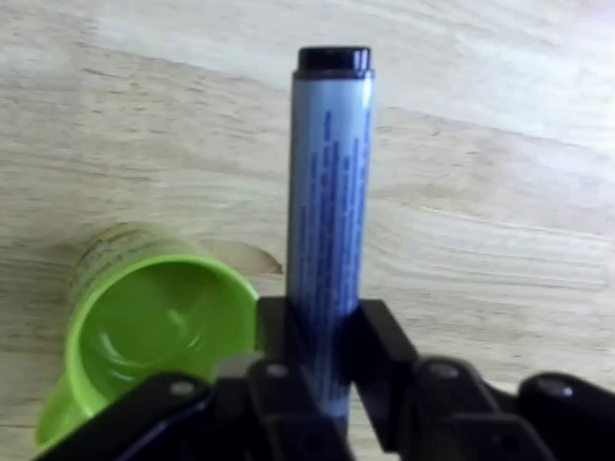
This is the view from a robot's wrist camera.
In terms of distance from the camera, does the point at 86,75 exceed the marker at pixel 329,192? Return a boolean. true
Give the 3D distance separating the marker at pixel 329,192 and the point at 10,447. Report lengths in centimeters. roughly 27.6 centimeters
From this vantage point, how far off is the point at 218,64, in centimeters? roughly 34.9 centimeters
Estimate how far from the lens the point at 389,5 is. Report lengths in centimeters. roughly 37.9 centimeters
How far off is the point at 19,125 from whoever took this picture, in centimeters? roughly 31.7 centimeters
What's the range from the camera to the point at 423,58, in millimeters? roughly 392 millimeters
